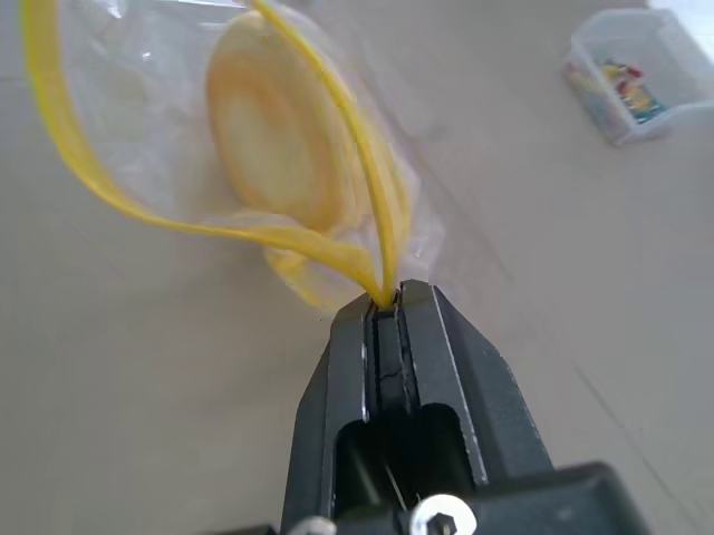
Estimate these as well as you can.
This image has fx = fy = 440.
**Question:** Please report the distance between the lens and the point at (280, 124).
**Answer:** Depth: 13.8 centimetres.

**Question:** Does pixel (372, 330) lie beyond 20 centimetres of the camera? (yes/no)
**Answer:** No.

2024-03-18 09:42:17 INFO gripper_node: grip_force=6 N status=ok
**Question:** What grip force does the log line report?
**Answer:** 6 N

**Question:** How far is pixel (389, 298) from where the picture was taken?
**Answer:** 8.7 centimetres, roughly.

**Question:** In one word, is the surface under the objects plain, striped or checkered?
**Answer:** Plain

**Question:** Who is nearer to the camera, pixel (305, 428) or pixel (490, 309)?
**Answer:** Should be pixel (305, 428).

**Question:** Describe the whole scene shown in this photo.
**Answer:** A black gripper holds the yellow edge of a clear plastic bag with round, pale golden-brown items inside. Beneath it is a plain greyish surface. A translucent container with small colourful items sits towards the upper right.

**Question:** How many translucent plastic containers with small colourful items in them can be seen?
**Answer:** There is one such container.

